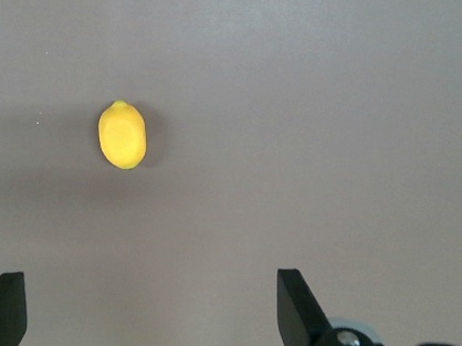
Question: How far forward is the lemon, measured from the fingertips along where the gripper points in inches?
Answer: 15 inches

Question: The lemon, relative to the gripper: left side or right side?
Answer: left

